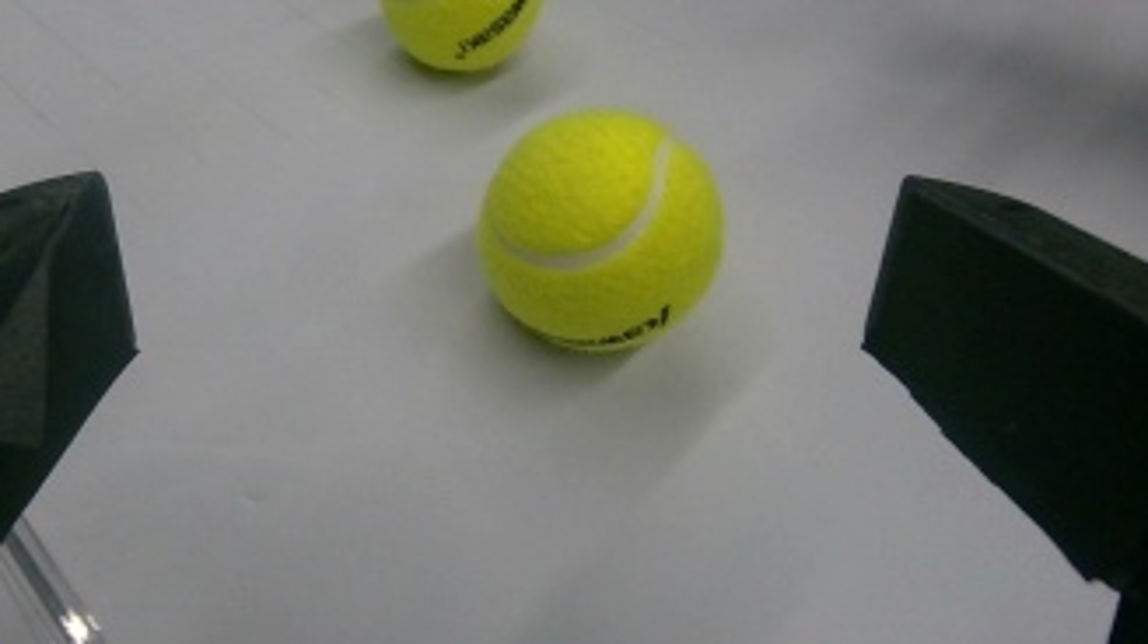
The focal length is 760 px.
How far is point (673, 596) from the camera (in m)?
0.18
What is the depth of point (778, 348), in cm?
23.4
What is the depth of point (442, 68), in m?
0.31
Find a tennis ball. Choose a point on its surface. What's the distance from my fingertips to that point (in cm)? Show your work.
Where the fingertips would meet: pixel (499, 216), depth ~ 10.8 cm
Tennis ball: pixel (603, 211), depth ~ 18.5 cm
Forward = object depth - fingertip depth = 18.5 - 10.8 = 7.7 cm
Right of the fingertips ~ 2.9 cm
Down from the fingertips ~ -0.5 cm
Distance = sqrt(forward**2 + right**2 + down**2) = sqrt(7.7**2 + 2.9**2 + (-0.5)**2) = 8.2 cm
